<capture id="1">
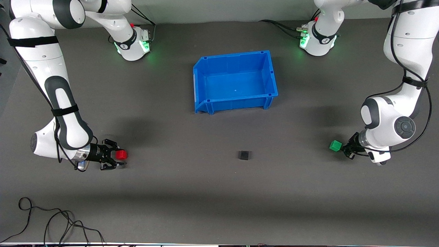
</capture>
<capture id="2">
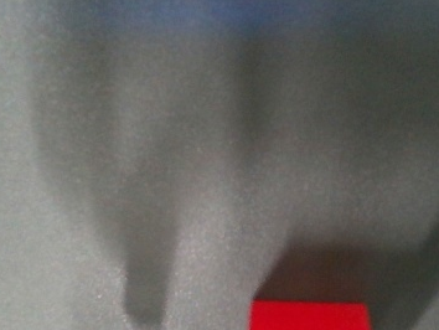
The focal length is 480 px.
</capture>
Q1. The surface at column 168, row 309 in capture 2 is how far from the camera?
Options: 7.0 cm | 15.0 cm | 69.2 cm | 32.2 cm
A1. 15.0 cm

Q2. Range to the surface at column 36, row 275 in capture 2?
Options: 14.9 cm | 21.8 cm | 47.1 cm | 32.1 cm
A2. 14.9 cm

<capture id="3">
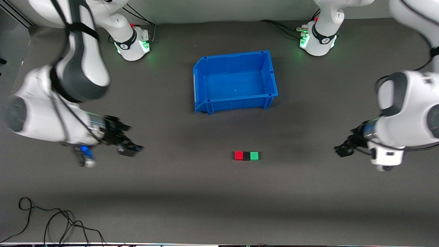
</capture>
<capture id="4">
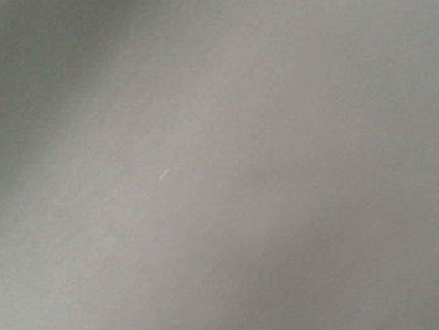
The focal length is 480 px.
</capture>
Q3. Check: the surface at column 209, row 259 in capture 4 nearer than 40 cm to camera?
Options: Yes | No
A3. No

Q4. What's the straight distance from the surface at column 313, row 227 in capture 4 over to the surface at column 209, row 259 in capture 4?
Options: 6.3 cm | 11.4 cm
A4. 11.4 cm

